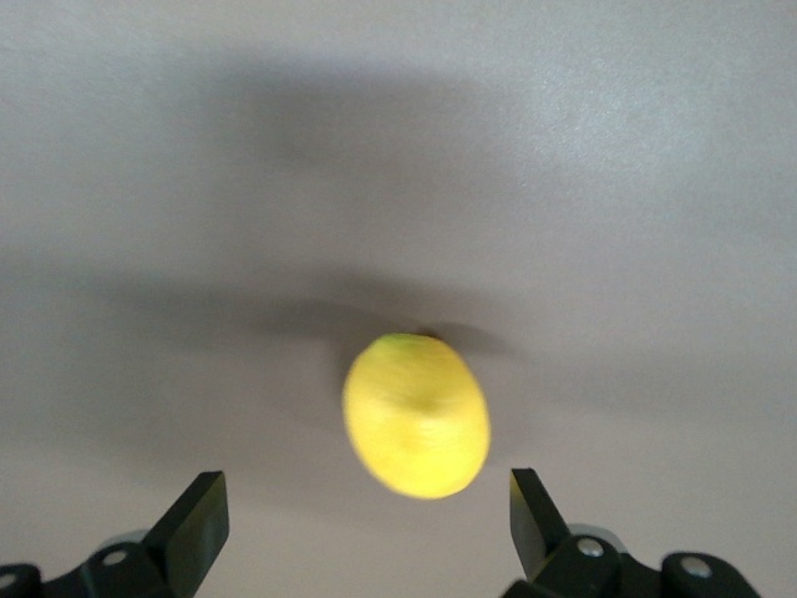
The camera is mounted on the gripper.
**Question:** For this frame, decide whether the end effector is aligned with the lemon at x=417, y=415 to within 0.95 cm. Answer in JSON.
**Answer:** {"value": false}

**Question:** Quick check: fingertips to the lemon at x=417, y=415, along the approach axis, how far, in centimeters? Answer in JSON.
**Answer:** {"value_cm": 2.6}

